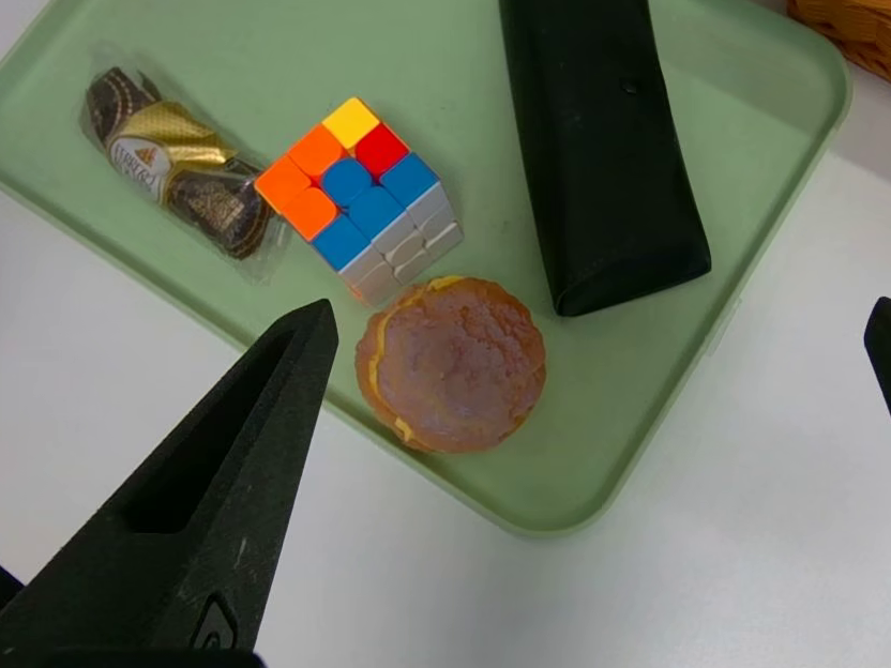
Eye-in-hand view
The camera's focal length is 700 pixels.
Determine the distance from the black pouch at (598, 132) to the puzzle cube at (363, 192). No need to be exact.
10 centimetres

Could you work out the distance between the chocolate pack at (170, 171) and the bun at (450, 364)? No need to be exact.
17 centimetres

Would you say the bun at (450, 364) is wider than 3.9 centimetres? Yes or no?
yes

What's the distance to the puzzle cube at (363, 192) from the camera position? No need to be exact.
28 centimetres

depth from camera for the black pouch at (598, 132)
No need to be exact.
29 centimetres

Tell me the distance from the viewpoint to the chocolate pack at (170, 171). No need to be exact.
31 centimetres

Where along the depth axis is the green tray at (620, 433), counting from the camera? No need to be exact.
30 centimetres

